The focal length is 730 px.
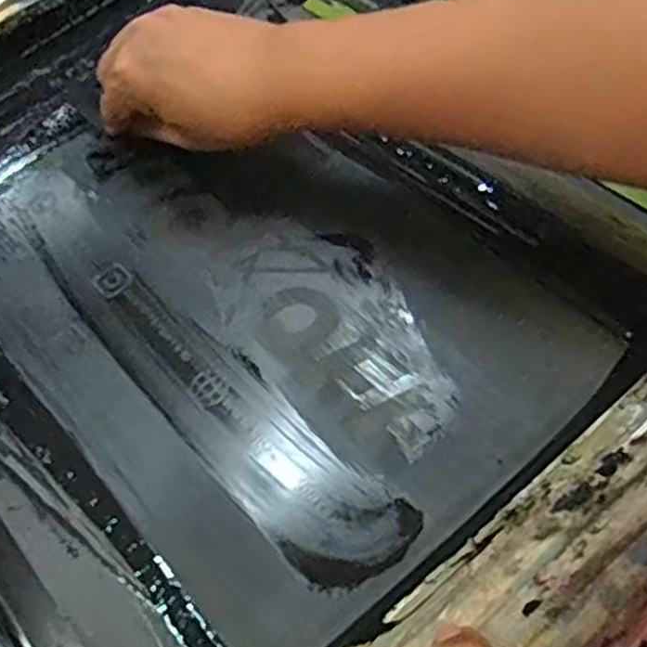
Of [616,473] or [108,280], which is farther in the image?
[108,280]

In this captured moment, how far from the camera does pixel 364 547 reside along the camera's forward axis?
0.320 meters

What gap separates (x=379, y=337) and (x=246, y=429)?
8.3 centimetres

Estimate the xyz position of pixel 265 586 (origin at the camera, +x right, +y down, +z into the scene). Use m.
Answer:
(-0.026, 0.116, 0.315)

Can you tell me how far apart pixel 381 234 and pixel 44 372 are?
20.2 centimetres

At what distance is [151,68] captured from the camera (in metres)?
0.389

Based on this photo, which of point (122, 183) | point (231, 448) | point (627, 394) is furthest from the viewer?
point (122, 183)

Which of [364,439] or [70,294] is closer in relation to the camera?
[364,439]

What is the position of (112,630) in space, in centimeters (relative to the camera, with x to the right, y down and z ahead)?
(-9.2, 13.5, 30.8)

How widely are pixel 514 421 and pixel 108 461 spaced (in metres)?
0.197

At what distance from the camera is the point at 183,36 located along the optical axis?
1.277 feet

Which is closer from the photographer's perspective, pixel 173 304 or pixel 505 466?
pixel 505 466

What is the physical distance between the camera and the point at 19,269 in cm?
42.7

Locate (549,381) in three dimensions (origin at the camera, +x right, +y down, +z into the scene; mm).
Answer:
(107, 28, 358)

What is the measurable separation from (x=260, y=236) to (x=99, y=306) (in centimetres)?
10.1

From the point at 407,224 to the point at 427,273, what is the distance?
36 mm

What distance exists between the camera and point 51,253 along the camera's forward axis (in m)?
0.432

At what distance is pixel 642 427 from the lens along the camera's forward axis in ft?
0.978

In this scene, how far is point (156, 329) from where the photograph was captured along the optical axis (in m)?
0.393

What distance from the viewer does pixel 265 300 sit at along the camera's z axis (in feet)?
1.297

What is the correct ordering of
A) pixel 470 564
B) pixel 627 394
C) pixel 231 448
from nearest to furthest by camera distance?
pixel 470 564 → pixel 627 394 → pixel 231 448

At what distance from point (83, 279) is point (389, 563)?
0.779 ft

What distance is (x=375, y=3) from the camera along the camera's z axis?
50.1 centimetres
